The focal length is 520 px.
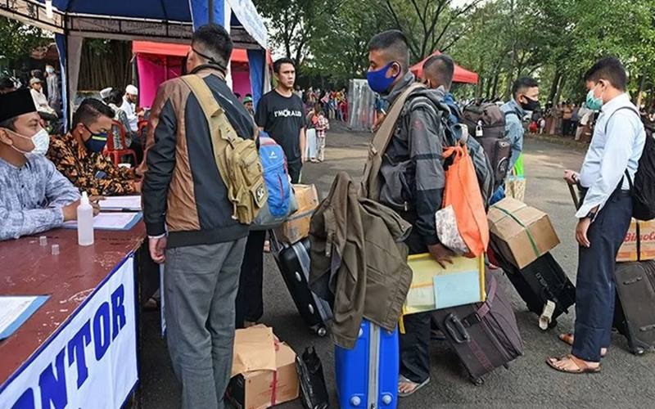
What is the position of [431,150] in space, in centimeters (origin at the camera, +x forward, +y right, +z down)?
(270, 54, -29)

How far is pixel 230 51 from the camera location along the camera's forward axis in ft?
8.02

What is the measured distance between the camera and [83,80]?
49.2ft

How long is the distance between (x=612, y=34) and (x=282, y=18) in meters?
15.5

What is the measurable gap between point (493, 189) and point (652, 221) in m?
1.08

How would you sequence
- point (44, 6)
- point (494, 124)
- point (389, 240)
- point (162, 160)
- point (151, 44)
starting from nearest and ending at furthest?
point (162, 160)
point (389, 240)
point (494, 124)
point (44, 6)
point (151, 44)

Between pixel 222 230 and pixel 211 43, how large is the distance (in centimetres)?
86

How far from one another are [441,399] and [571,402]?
30.4 inches

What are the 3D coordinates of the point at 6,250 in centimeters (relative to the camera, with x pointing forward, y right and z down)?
(235, -146, 21)

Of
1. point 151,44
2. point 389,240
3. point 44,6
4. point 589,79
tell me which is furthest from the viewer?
point 151,44

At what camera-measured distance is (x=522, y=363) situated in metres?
3.48

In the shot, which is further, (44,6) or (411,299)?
(44,6)

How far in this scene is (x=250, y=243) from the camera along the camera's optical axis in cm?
353

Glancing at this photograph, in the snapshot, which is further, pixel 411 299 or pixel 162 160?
pixel 411 299

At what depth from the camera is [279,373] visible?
2.83 m

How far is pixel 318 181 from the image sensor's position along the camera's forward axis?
10133 mm

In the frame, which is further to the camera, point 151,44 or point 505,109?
point 151,44

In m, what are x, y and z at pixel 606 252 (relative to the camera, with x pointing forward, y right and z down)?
(3.22, 1.74, 0.30)

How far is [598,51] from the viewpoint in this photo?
1552cm

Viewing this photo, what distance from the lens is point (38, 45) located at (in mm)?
19109

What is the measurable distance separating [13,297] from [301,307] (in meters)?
2.10

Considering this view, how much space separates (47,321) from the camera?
168 cm

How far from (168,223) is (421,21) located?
26567 mm
